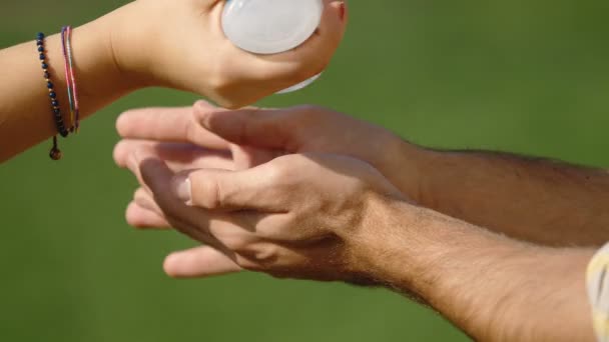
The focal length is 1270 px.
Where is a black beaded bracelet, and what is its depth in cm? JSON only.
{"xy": [53, 98], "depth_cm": 71.5}
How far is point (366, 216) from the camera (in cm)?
73.9
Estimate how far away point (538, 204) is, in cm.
86.7
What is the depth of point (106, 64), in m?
0.715
